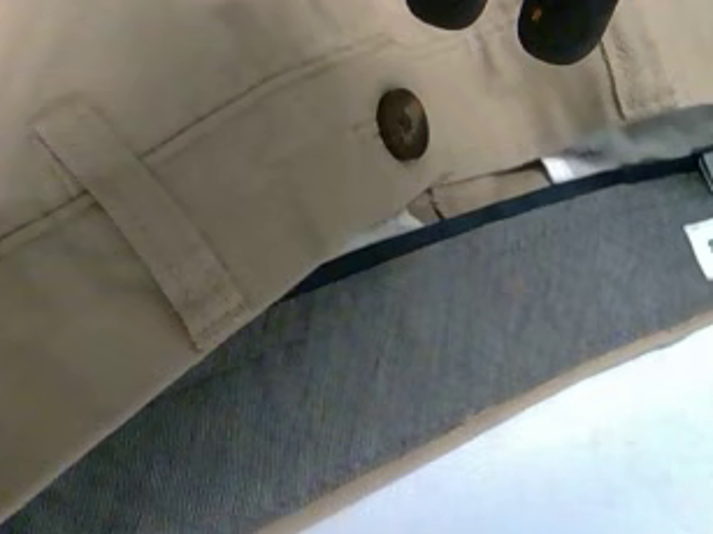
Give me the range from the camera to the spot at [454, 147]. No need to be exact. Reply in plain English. The spot at [454, 147] has a depth from the camera of 24 cm.
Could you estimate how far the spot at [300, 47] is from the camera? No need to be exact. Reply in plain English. The camera sees the spot at [300, 47] at a depth of 22 cm.
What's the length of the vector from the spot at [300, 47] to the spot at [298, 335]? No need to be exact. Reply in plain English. Going straight from the spot at [300, 47] to the spot at [298, 335] covers 7 cm.
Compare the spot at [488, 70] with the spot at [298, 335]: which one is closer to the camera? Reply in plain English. Between the spot at [488, 70] and the spot at [298, 335], the lens is nearest to the spot at [298, 335].
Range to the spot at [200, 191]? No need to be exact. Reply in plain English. Along the camera's viewing axis, the spot at [200, 191] is 18 cm out.
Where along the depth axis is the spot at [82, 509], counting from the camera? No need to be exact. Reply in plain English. Measured from the camera, the spot at [82, 509] is 16 cm away.
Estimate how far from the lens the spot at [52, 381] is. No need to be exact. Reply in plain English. From the lens, the spot at [52, 381] is about 15 cm away.
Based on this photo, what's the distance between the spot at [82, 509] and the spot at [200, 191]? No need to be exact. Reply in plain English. The spot at [82, 509] and the spot at [200, 191] are 6 cm apart.
